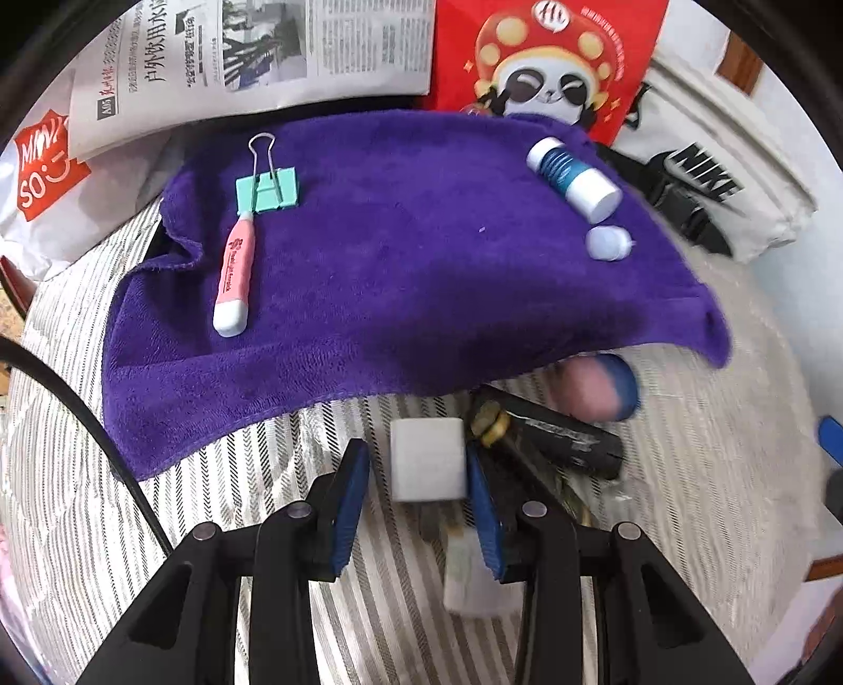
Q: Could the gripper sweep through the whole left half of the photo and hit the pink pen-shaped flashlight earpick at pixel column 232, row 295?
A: yes
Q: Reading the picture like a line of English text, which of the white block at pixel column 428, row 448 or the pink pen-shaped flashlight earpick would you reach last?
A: the white block
